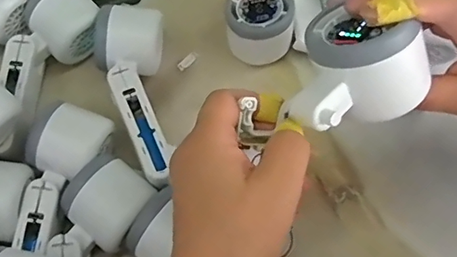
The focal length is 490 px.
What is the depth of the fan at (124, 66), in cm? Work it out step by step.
Endpoints: (139, 6), (153, 185)
Actual size ≈ 15.4 cm
Size in the image = √((153 − 139)² + (185 − 6)²) = 180 px
Depth = focal length × actual size ÷ size in the image = 490 × 15.4 ÷ 180 = 41.9 cm
